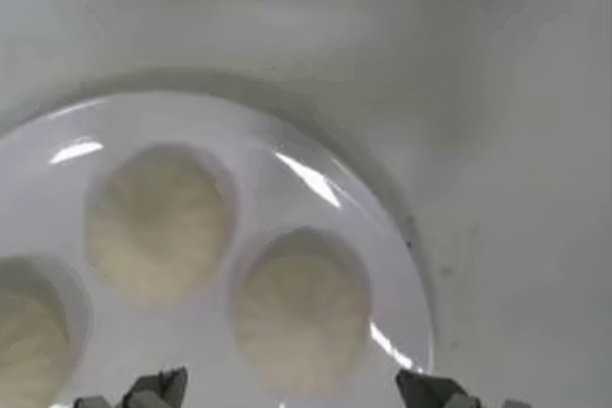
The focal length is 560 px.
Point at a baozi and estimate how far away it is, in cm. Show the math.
Position in the image: (301, 308)
Edges: (252, 364), (357, 259)
Size in pixels = √((357 - 252)² + (364 - 259)²) = 148 px
Physical size ≈ 9.0 cm
Depth = focal length · physical size / size in pixels = 560 · 9.0 / 148 = 34.1 cm
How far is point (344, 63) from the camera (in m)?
0.36
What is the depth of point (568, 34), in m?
0.38
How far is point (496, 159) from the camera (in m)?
0.37
